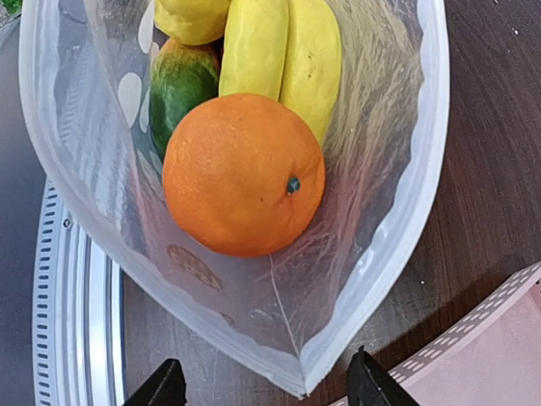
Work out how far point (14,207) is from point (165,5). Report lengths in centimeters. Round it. around 36 cm
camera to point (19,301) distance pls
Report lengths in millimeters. around 298 mm
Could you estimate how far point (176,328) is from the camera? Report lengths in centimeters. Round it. around 27 cm
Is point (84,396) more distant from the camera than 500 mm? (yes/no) no
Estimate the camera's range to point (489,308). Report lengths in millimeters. around 191 mm
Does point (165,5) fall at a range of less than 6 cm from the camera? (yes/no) no
